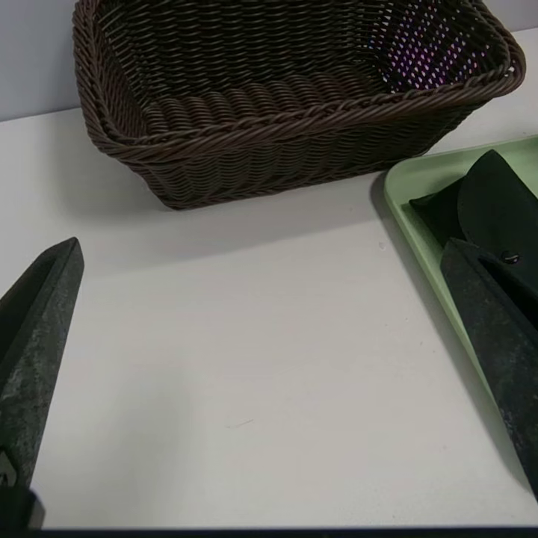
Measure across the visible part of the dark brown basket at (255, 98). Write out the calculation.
Real span ≈ 26.4 cm
Edge pixels: (82, 104), (481, 104)
Span in the image = 481 - 82 = 399 px
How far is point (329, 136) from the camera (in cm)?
32.5
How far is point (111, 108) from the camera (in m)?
0.34
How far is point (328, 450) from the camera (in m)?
0.28
